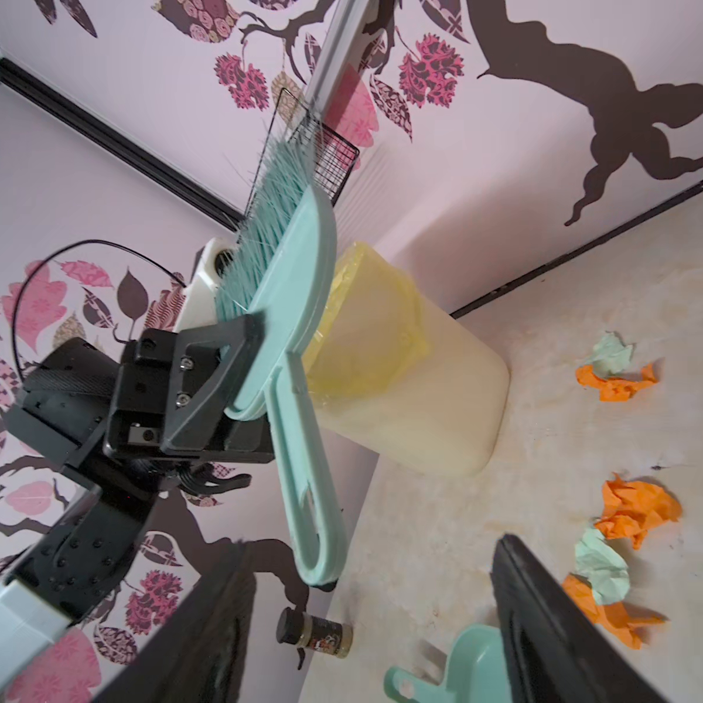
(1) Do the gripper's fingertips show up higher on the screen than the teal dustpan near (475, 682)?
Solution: Yes.
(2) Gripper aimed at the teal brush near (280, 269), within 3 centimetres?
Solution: No.
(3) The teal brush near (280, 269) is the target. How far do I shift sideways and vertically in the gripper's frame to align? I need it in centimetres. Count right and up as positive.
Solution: [-4, 3]
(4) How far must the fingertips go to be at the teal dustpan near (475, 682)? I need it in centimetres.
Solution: 41
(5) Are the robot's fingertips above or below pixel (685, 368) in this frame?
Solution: Below.
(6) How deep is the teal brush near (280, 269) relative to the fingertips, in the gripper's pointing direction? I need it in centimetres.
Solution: 12
